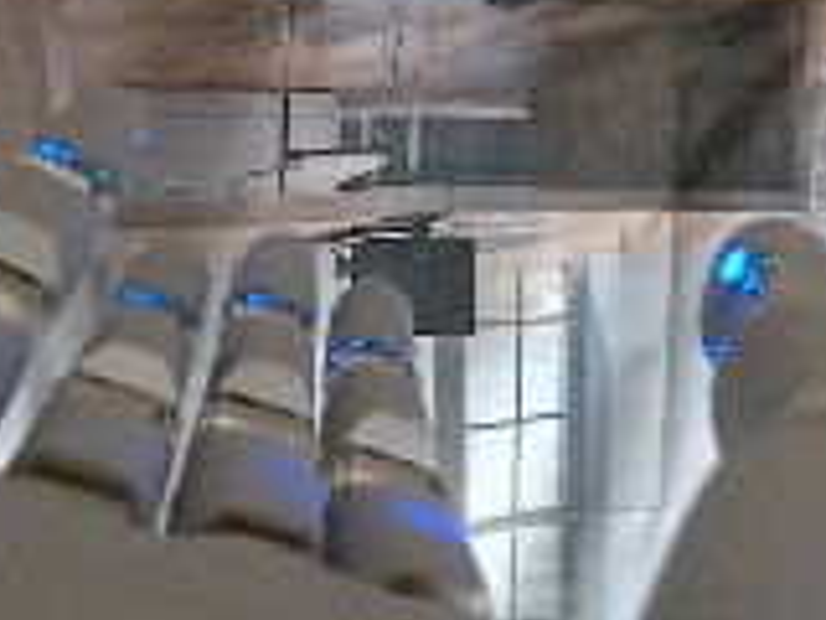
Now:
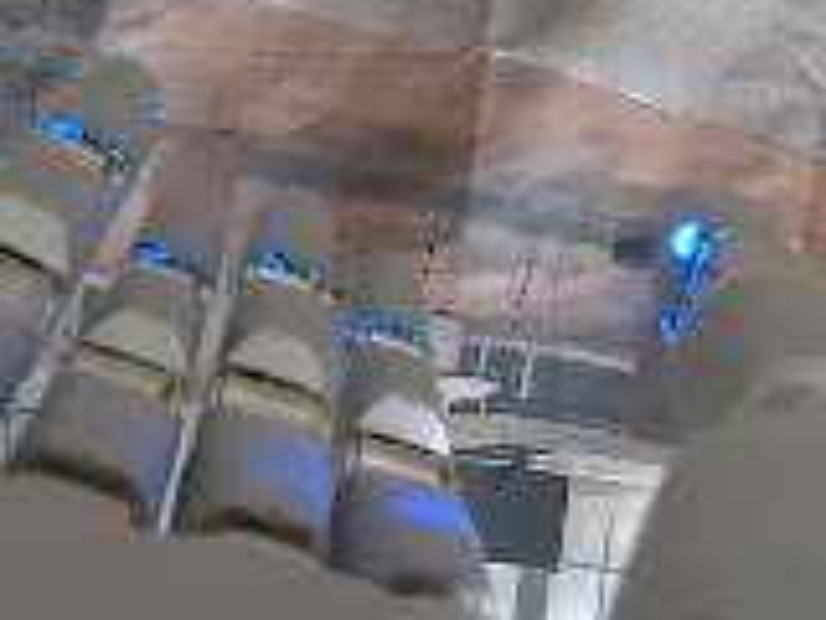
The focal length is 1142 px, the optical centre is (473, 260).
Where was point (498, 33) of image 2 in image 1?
out of view
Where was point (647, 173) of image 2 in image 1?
out of view
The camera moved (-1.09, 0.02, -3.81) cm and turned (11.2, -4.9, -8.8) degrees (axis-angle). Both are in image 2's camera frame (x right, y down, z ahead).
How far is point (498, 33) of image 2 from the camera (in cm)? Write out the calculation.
Match in image 1: out of view, so can't triangulate
Estimated depth ~ 68.1 cm
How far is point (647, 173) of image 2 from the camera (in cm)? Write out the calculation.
Match in image 1: out of view, so can't triangulate
Estimated depth ~ 70.0 cm
